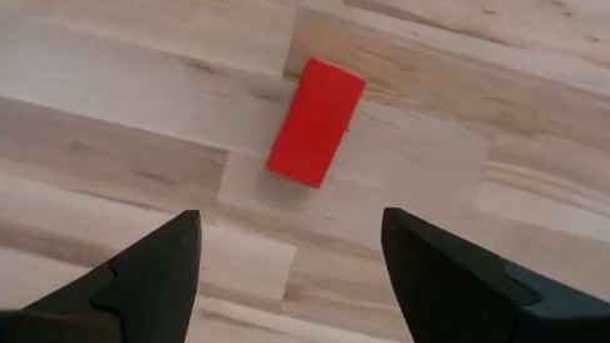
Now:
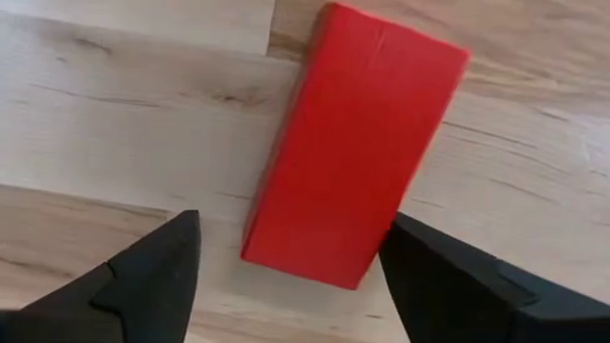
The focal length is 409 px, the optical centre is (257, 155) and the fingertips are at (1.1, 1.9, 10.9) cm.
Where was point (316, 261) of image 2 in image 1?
[301, 175]
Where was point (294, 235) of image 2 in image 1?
[290, 159]
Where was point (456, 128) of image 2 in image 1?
[369, 118]
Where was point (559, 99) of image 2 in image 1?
[414, 107]
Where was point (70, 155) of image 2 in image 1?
[188, 119]
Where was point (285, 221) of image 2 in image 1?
[286, 152]
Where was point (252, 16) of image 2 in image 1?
[276, 60]
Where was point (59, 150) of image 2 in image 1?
[183, 116]
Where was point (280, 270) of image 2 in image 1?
[285, 176]
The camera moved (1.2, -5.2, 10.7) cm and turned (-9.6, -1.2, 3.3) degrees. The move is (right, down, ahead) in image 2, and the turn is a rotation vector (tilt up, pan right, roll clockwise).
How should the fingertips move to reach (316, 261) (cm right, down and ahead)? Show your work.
Same point in image 1: (301, 175)
Lens distortion: small
Corrected for the turn = (301, 175) rotated by (9.6, 1.2, -3.3) degrees = (309, 103)
Shift in y = 103 − 261 = -158 px
Pixels from centre = 103 − 155 = -52 px
Depth = (focal length × move down − pixels from centre × move ahead) ÷ shift = (409 × (-5.2) − (-52) × 10.7) ÷ (-158) = (-2126.8 − (-556.4)) ÷ (-158) = -1570.4 ÷ (-158) = 9.9 cm
Right of the camera = (x − centre x) × depth ÷ focal length = (316 − 257) × 9.9 ÷ 409 = 1.4 cm
Down from the camera = (y − centre y) × depth ÷ focal length = (261 − 155) × 9.9 ÷ 409 = 2.6 cm
Offset = (right, down, depth) − fingertips = (1.4, 2.6, 9.9) − (1.1, 1.9, 10.9) = (0.3, 0.7, -1.0) cm
If I closed now, would that point be between the fingertips? yes
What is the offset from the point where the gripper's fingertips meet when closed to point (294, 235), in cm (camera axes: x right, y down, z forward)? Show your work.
Same point in image 1: (290, 159)
Lens distortion: small
Corrected for the turn = (290, 159) rotated by (9.6, 1.2, -3.3) degrees = (297, 88)
Shift in y = 88 − 235 = -147 px
Pixels from centre = 88 − 155 = -67 px
Depth = (focal length × move down − pixels from centre × move ahead) ÷ shift = (409 × (-5.2) − (-67) × 10.7) ÷ (-147) = (-2126.8 − (-716.9)) ÷ (-147) = -1409.9 ÷ (-147) = 9.6 cm
Right of the camera = (x − centre x) × depth ÷ focal length = (294 − 257) × 9.6 ÷ 409 = 0.9 cm
Down from the camera = (y − centre y) × depth ÷ focal length = (235 − 155) × 9.6 ÷ 409 = 1.9 cm
Offset = (right, down, depth) − fingertips = (0.9, 1.9, 9.6) − (1.1, 1.9, 10.9) = (-0.2, 0.0, -1.3) cm
If I closed now, would that point be between the fingertips? yes
